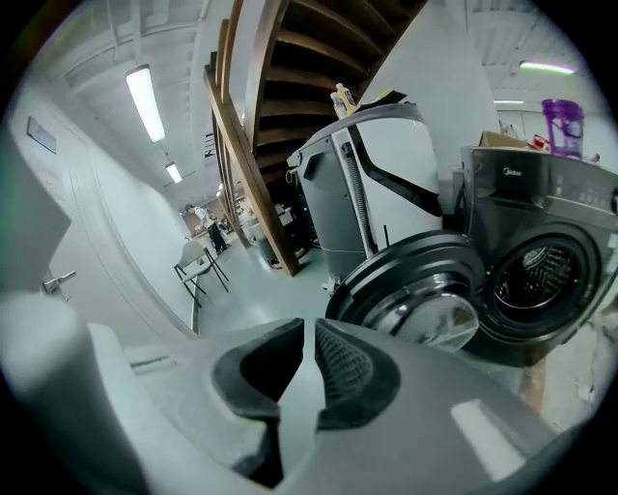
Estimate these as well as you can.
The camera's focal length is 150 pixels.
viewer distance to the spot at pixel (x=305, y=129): 1.34 metres
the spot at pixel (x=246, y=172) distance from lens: 1.12 metres
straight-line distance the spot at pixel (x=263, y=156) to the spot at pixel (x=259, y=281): 1.43 metres
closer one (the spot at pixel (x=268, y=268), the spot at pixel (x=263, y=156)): The spot at pixel (x=263, y=156)
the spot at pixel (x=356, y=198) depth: 0.60 metres
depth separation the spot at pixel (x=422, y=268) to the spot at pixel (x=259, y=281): 1.48 metres
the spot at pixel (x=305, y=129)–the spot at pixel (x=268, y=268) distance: 1.76 metres
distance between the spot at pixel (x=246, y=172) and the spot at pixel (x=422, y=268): 1.35 metres
